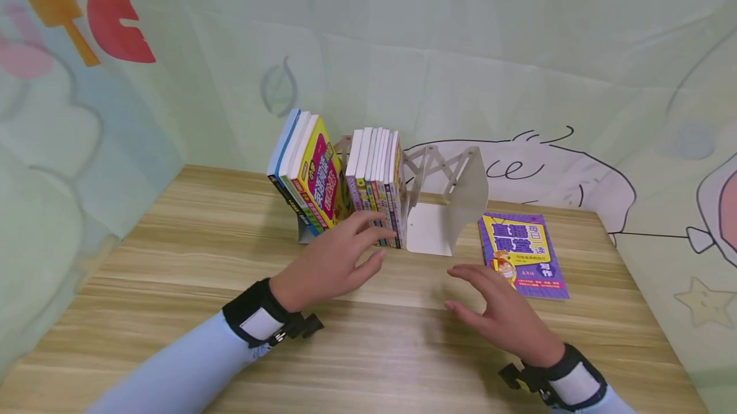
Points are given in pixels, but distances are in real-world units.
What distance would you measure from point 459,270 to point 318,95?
396 mm

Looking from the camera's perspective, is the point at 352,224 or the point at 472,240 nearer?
the point at 352,224

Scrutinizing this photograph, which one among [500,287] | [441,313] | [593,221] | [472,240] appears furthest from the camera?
[593,221]

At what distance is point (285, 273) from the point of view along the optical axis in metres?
0.332

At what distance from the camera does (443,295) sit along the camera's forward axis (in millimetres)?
518

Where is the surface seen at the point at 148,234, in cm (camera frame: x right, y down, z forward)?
(-43.5, 5.8, 53.0)

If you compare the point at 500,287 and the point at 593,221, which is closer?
the point at 500,287

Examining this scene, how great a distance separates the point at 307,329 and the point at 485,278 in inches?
9.67

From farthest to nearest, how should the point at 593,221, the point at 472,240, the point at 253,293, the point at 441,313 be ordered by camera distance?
1. the point at 593,221
2. the point at 472,240
3. the point at 441,313
4. the point at 253,293

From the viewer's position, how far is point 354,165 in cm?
42.6

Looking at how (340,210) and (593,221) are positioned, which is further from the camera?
(593,221)

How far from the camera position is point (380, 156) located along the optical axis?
1.476ft

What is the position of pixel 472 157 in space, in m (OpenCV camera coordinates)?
(0.174, -0.104, 0.531)

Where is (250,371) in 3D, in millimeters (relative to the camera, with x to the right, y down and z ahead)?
(-180, 254, 391)

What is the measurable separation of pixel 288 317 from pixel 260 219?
0.305 meters

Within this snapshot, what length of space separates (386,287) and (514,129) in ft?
1.338

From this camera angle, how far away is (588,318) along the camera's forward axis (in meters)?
0.521

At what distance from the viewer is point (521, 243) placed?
0.597 m

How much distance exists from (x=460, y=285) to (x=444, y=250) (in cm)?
8.3

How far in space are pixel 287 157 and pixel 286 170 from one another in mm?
29

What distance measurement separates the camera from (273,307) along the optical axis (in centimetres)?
29.9

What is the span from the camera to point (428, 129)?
535 mm

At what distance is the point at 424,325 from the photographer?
1.567ft
